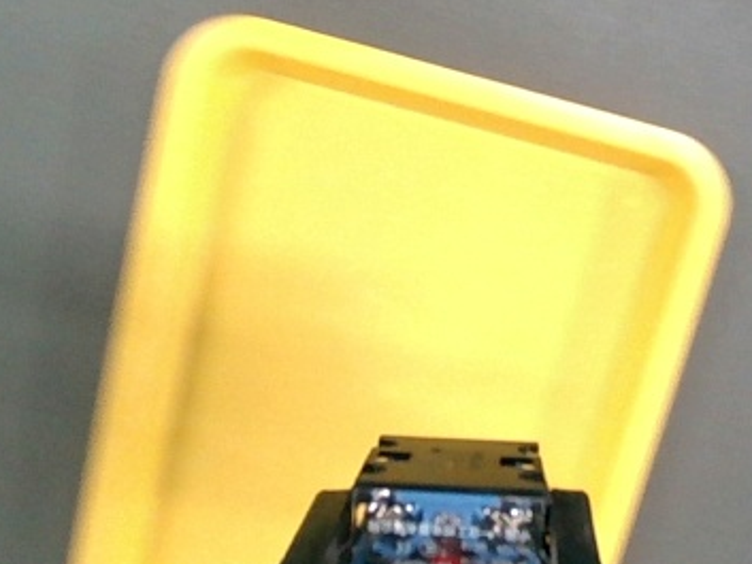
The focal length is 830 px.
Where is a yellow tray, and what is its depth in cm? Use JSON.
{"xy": [384, 243], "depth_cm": 41.3}
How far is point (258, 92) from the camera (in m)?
0.397
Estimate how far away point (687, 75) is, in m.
0.405
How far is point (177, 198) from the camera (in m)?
0.377
